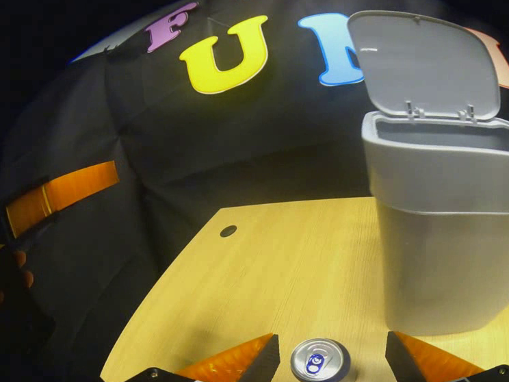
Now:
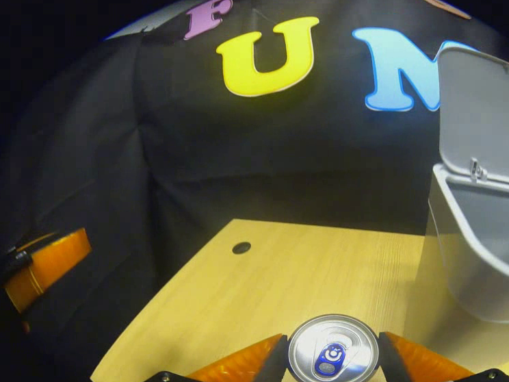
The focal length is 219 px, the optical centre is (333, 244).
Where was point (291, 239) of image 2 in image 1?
[272, 216]
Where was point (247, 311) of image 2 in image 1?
[234, 284]
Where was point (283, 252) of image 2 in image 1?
[266, 229]
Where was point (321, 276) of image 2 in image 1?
[301, 244]
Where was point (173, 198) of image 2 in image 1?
[163, 199]
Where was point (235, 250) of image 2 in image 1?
[222, 234]
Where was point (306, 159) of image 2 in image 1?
[275, 141]
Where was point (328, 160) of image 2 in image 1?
[295, 138]
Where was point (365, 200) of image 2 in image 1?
[337, 170]
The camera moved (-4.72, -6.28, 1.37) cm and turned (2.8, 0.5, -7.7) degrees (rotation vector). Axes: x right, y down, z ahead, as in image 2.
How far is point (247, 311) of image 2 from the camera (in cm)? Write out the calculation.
In image 1: (234, 284)
Lens distortion: too large to triangulate
Depth ≈ 37.7 cm
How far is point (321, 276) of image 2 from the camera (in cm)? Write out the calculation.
In image 1: (301, 244)
Lens distortion: too large to triangulate
Depth ≈ 44.4 cm
